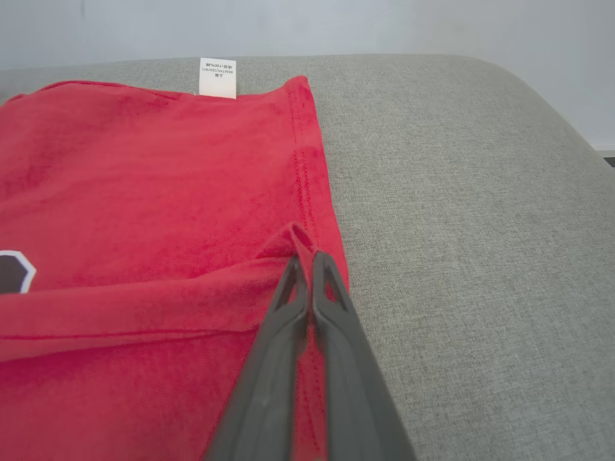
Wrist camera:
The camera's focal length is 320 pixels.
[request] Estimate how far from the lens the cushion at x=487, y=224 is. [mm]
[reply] It's 181 mm away.
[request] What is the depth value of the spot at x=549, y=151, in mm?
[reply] About 238 mm from the camera.
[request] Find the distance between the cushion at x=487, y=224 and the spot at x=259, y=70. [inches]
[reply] The distance is about 8.9 in.
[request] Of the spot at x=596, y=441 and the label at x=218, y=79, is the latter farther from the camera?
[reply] yes
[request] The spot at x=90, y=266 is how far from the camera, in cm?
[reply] About 15.1 cm.
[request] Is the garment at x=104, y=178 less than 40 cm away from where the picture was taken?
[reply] yes
